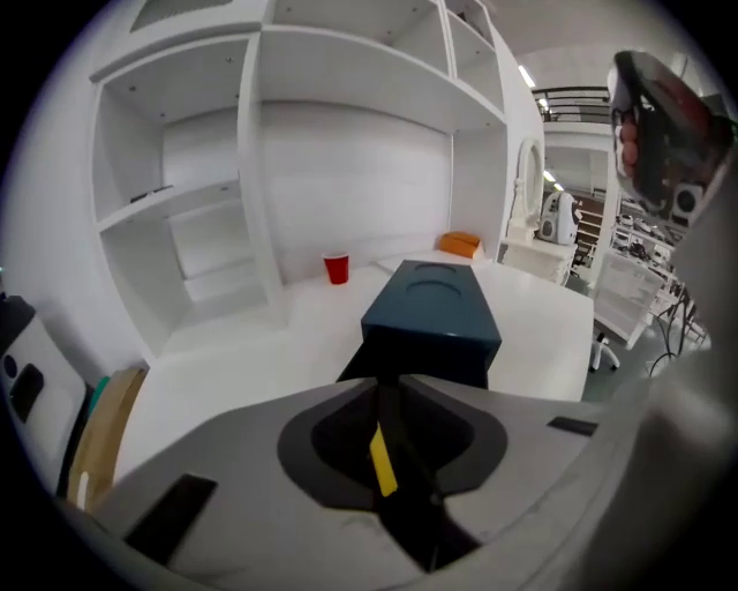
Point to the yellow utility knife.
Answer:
[381, 461]

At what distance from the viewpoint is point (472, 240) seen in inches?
20.01

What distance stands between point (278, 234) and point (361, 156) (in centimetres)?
28.8

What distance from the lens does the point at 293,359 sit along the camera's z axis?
0.22m

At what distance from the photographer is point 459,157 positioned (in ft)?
1.56

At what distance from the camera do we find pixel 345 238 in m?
0.45

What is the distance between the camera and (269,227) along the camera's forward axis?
1.138ft

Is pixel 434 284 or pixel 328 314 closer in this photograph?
pixel 434 284

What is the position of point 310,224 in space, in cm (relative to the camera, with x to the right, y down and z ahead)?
(-15.1, -17.4, 39.1)

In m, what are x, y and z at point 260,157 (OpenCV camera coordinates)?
(-0.242, -0.297, 0.274)

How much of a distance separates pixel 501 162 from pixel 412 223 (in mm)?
345

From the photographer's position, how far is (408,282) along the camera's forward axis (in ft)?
0.86

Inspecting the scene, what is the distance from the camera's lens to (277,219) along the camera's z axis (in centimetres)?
35.0

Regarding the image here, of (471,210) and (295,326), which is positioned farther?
(471,210)

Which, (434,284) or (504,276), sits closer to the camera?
(434,284)

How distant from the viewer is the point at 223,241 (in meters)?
0.30

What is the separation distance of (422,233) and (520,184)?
0.90m

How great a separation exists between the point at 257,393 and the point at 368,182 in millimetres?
500
